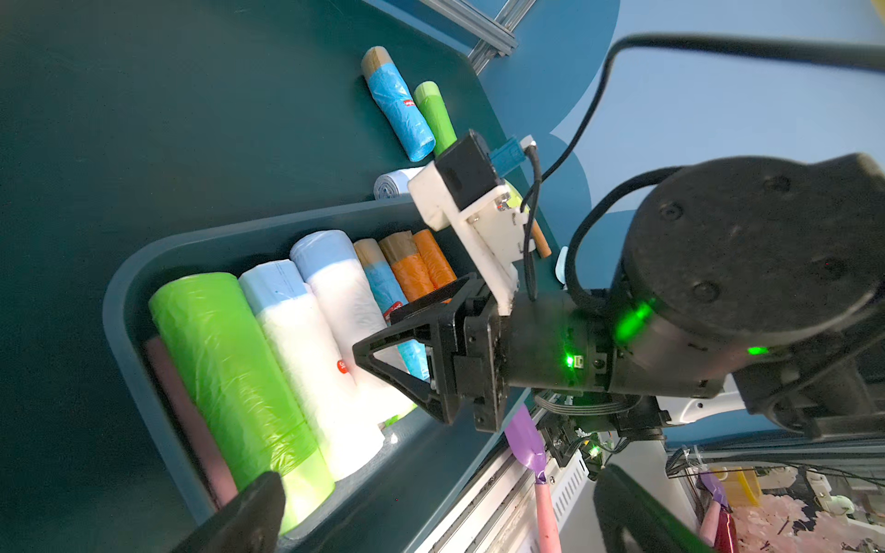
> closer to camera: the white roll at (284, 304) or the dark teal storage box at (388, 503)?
The white roll
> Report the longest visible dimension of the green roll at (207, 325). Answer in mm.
142 millimeters
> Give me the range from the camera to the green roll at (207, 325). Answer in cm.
17.2 centimeters
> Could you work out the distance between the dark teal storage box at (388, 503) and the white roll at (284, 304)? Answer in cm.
17.8 centimeters
